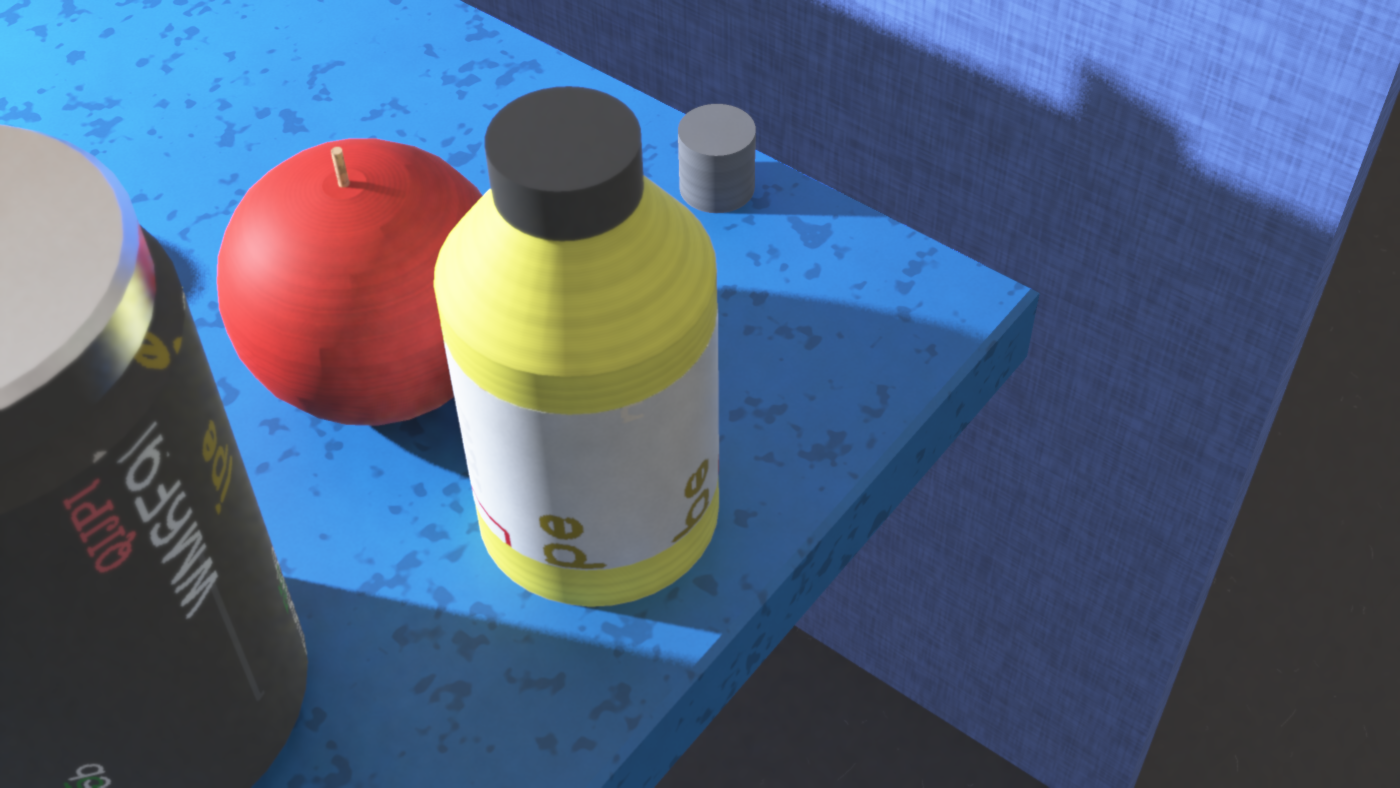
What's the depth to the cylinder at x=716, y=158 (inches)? 18.5 inches
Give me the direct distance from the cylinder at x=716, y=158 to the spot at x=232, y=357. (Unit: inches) 5.5 inches
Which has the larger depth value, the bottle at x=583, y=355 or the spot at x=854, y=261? the spot at x=854, y=261
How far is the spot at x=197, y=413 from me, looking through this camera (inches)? 12.0 inches
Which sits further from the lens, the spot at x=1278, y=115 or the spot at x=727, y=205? the spot at x=1278, y=115
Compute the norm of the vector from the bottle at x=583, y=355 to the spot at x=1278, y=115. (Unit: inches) 19.5 inches
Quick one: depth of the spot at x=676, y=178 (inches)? 19.5 inches
